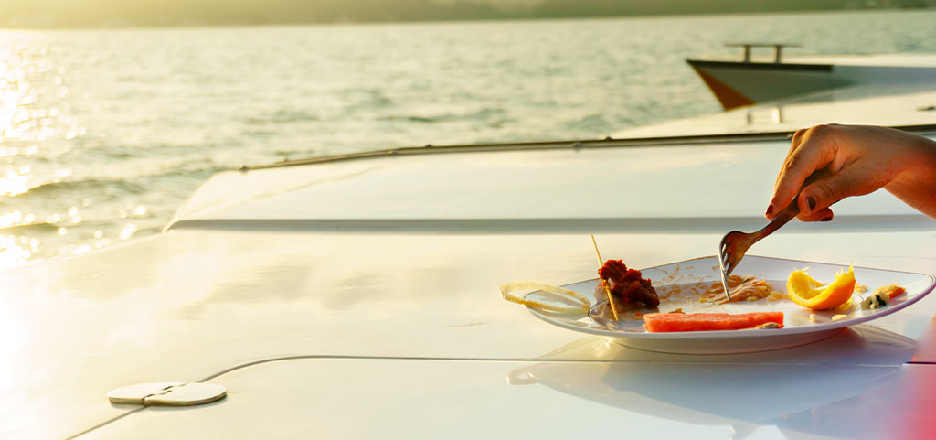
Input: Need the lemon slice @ (547, 289)'s length. Report lengths in m.
Output: 0.06 m.
Input: Estimate how far from the lens the orange wedge is. Report lengths in m.
Output: 1.01 m.
